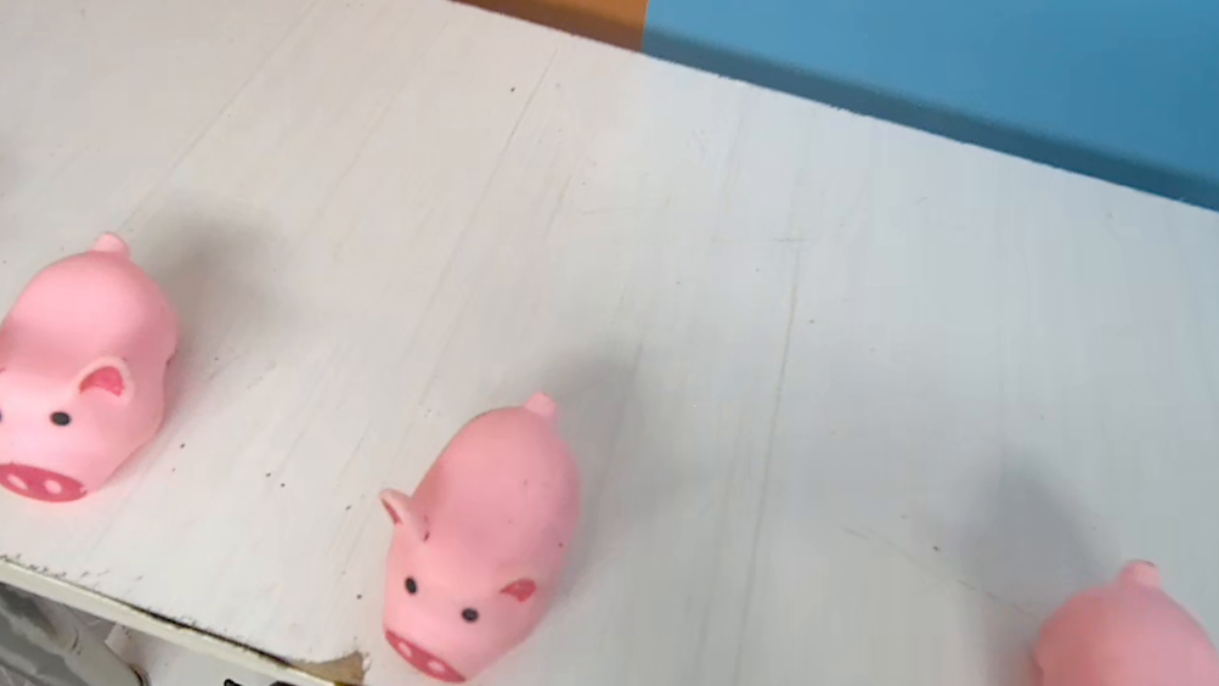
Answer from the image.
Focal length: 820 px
Question: Not the length, the width: how wide is the placed pig at pixel <484, 522>?
Answer: 4.2 cm

Question: Taking depth into account, what's the distance between the placed pig at pixel <484, 522> and the pink pig at pixel <71, 365>?
Answer: 8.3 cm

Question: What depth does the camera see the placed pig at pixel <484, 522> at?
Answer: 14.4 cm

Question: depth of the pink pig at pixel <71, 365>
Answer: 15.3 cm

